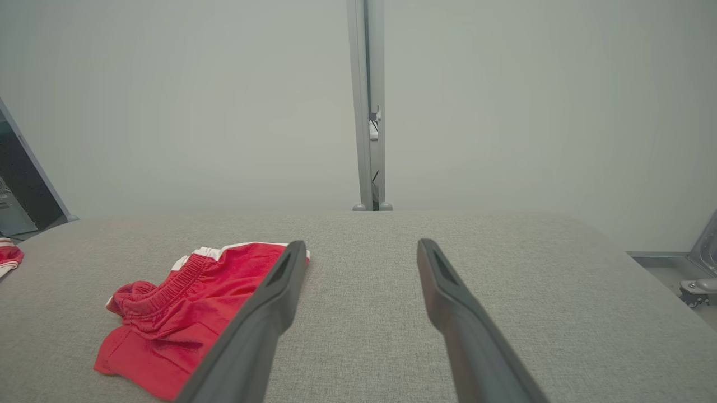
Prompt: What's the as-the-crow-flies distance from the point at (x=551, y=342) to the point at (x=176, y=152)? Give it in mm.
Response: Close to 882 mm.

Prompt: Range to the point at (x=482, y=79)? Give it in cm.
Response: Somewhere near 63.1 cm.

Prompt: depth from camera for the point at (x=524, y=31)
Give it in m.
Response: It's roughly 0.577 m from the lens.

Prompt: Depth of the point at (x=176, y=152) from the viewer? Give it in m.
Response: I'd estimate 0.760 m.

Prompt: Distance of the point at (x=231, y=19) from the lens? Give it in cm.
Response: Roughly 60.9 cm from the viewpoint.

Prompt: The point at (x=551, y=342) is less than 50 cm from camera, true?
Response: yes

